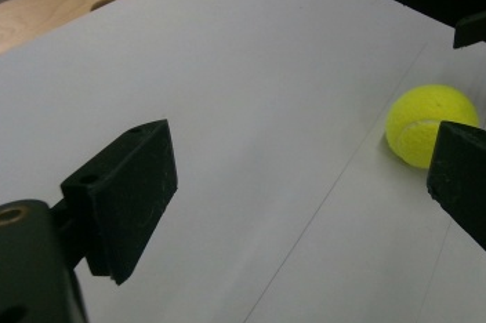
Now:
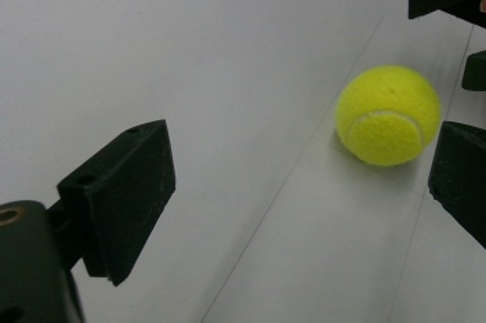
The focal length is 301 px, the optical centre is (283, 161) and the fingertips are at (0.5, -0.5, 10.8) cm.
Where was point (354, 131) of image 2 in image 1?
[403, 136]
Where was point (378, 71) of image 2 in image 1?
[427, 88]
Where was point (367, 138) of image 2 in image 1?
[415, 142]
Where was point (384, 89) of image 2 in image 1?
[432, 102]
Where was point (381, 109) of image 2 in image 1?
[428, 119]
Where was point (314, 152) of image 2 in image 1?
[364, 153]
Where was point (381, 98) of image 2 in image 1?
[429, 110]
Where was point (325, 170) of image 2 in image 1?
[372, 170]
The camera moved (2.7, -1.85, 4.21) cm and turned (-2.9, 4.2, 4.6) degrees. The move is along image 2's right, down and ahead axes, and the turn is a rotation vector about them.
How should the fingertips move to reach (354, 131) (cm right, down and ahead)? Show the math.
Same point in image 1: (403, 136)
Lens distortion: small
Corrected for the turn = (403, 136) rotated by (2.9, -4.2, -4.6) degrees = (376, 113)
Disparity in x = 376 - 354 = 22 px
Pixels from centre = 376 - 283 = 93 px
Depth = (focal length * move right - pixels from centre * move ahead) / disparity = (301 * 2.7 - 93 * 4.21) / 22 = (812.7 - 391.53) / 22 = 421.17 / 22 = 19.1 cm
Right of the camera = (x - centre x) * depth / focal length = (354 - 283) * 19.1 / 301 = 4.5 cm
Down from the camera = (y - centre y) * depth / focal length = (131 - 161) * 19.1 / 301 = -1.9 cm
From the fingertips = (right, down, depth) - fingertips = (4.5, -1.9, 19.1) - (0.5, -0.5, 10.8) = (4.0, -1.4, 8.3) cm
Between the fingers? no
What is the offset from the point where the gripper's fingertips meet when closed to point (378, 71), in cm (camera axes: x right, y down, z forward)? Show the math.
Same point in image 1: (427, 88)
Lens distortion: small
Corrected for the turn = (427, 88) rotated by (2.9, -4.2, -4.6) degrees = (396, 64)
Disparity in x = 396 - 378 = 18 px
Pixels from centre = 396 - 283 = 113 px
Depth = (focal length * move right - pixels from centre * move ahead) / disparity = (301 * 2.7 - 113 * 4.21) / 18 = (812.7 - 475.73) / 18 = 336.97 / 18 = 18.7 cm
Right of the camera = (x - centre x) * depth / focal length = (378 - 283) * 18.7 / 301 = 5.9 cm
Down from the camera = (y - centre y) * depth / focal length = (71 - 161) * 18.7 / 301 = -5.6 cm
From the fingertips = (right, down, depth) - fingertips = (5.9, -5.6, 18.7) - (0.5, -0.5, 10.8) = (5.4, -5.1, 7.9) cm
Between the fingers? no
